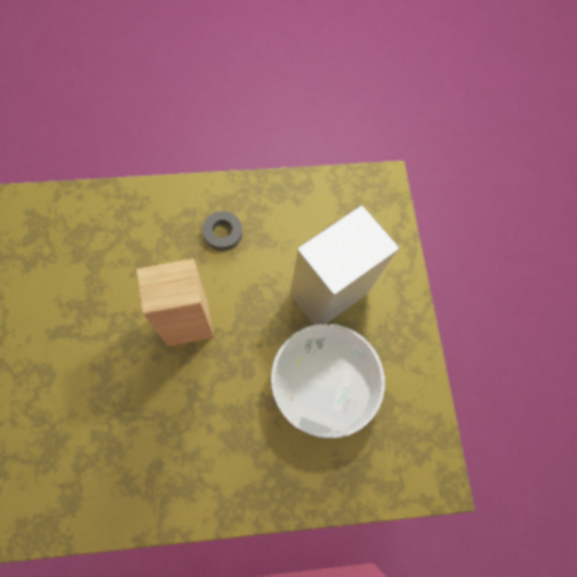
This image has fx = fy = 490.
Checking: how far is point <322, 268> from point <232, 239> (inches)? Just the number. 8.7
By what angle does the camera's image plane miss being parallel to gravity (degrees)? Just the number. 71
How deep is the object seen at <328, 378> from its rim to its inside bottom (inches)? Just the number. 2.1
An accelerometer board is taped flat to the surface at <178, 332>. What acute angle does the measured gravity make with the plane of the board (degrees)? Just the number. 0
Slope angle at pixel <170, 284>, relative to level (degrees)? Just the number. 0
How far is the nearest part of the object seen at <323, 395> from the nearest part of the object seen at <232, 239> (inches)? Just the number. 7.0
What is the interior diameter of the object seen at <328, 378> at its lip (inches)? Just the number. 5.7
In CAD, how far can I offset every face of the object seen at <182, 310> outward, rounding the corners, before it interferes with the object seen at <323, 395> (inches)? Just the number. 3.9
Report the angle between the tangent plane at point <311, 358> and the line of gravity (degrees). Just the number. 90
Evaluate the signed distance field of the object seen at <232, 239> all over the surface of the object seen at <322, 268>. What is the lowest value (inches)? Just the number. 4.5
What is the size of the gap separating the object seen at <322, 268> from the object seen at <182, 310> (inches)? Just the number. 4.9
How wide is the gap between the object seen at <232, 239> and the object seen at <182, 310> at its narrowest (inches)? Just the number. 3.4
